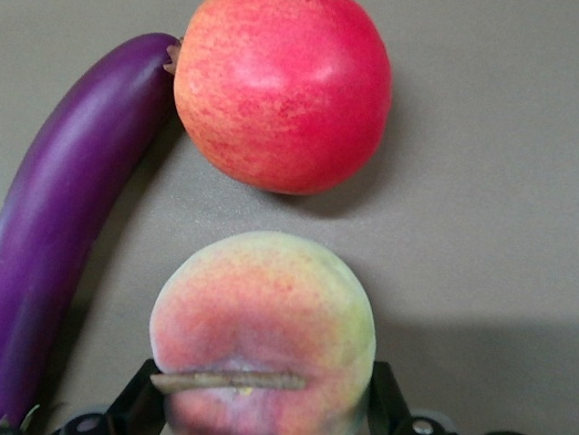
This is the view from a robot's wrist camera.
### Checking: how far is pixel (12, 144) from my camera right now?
It's about 227 millimeters away.

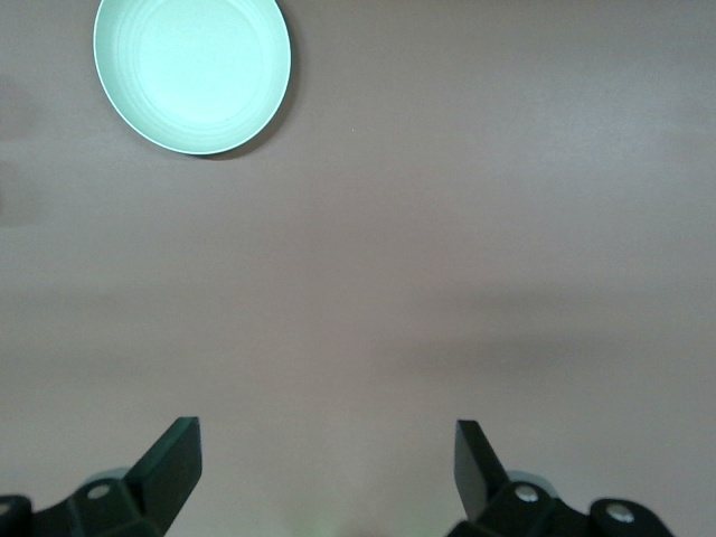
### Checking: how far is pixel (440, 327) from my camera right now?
It's about 600 millimeters away.

